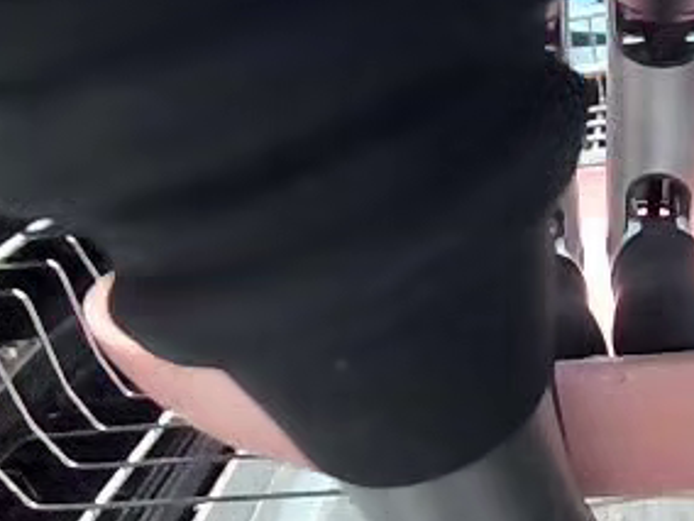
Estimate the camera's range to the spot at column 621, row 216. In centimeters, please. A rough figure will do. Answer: around 13 centimeters
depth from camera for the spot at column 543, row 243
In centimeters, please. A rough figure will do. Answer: around 7 centimeters
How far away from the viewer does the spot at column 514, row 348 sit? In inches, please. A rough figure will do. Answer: around 3 inches
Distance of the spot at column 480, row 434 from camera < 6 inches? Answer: yes
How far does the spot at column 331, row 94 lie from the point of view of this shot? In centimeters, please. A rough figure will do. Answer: around 5 centimeters
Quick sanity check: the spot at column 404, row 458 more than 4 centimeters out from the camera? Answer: yes
